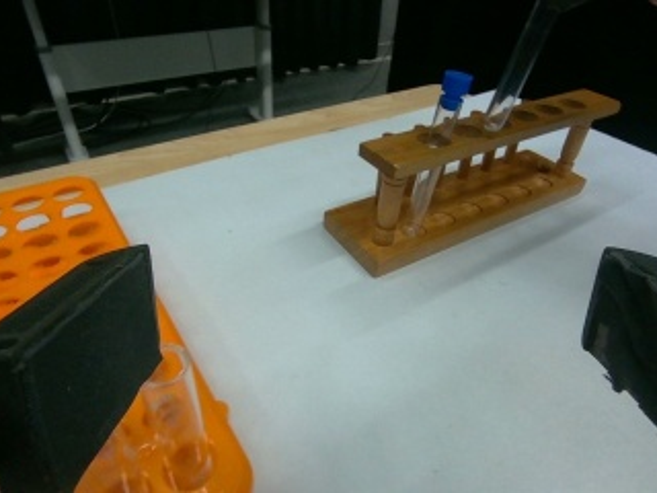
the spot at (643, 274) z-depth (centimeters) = 7
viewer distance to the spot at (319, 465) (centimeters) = 20
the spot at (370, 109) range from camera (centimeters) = 59
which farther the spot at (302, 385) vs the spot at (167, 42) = spot at (167, 42)
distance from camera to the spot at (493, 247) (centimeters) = 34
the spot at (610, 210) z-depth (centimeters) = 39
